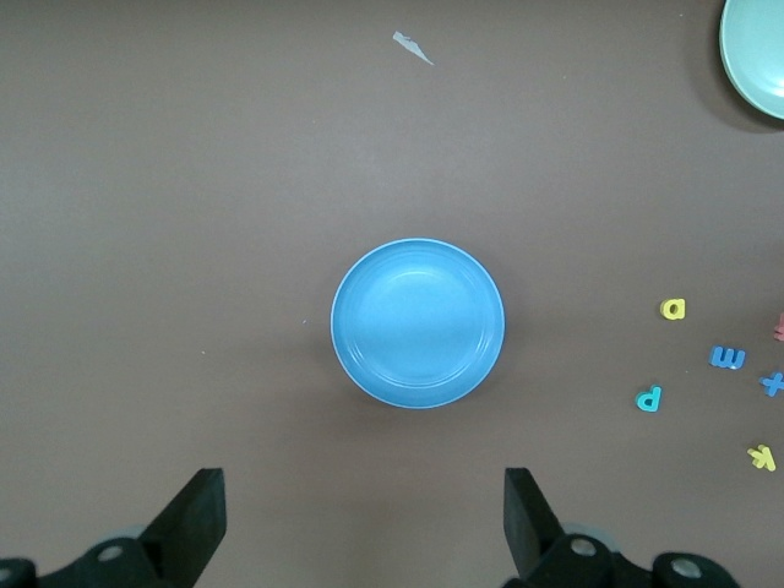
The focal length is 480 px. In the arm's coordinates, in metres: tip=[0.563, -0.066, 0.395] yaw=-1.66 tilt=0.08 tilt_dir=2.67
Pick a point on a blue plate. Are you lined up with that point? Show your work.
Blue plate: pixel (418, 309)
Spot straight below the gripper: (397, 297)
Error right in the image: about 0.024 m
Error up in the image: about -0.014 m
Image right, in the arm's axes = (cos(yaw), sin(yaw)) = (cos(-1.66), sin(-1.66)) = (-0.089, -0.996)
Image up, in the arm's axes = (-sin(yaw), cos(yaw)) = (0.996, -0.089)
Move = error right * image right + error up * image up = 0.024 * (-0.089, -0.996) + (-0.014) * (0.996, -0.089) = (-0.016, -0.023) m
Target = tip + move = (0.563, -0.066) + (-0.016, -0.023) = (0.547, -0.089) m
Distance to move = sqrt((-0.016)^2 + (-0.023)^2) = 0.028 m
Lined up (within 0.02 m)? 0.028 >= 0.02, so no
